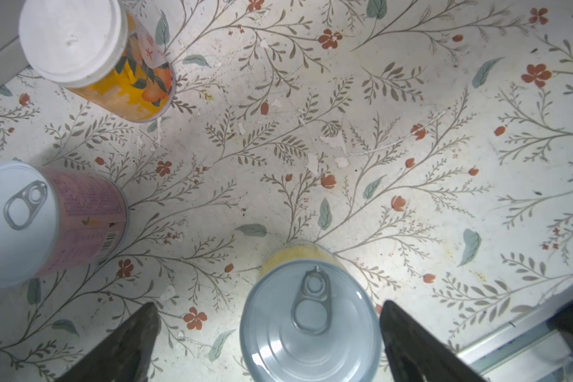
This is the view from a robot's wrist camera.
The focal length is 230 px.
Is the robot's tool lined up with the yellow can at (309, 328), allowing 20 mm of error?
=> no
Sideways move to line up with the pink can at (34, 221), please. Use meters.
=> 0.146 m to the left to line up with the pink can at (34, 221).
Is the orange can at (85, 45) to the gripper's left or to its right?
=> Easy: left.
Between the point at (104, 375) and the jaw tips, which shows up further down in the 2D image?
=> In the 2D image, the point at (104, 375) appears further down.
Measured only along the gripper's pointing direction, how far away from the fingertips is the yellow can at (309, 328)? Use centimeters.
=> Still 1.5 cm.
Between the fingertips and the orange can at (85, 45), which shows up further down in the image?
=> The fingertips are further down in the image.
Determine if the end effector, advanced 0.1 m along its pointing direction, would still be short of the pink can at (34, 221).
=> no
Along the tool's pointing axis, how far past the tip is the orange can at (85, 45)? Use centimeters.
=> Approx. 9.4 cm.
